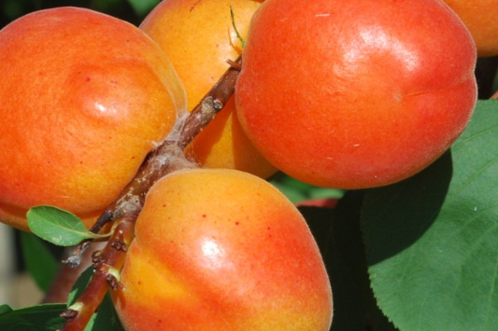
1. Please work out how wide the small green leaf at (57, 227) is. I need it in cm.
0.7 cm or so.
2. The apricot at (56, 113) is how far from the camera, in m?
Around 0.304 m.
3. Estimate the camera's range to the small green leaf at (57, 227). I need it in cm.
Maybe 29.5 cm.
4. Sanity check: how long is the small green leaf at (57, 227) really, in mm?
That's around 15 mm.
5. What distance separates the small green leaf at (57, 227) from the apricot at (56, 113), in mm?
Somewhere around 24 mm.
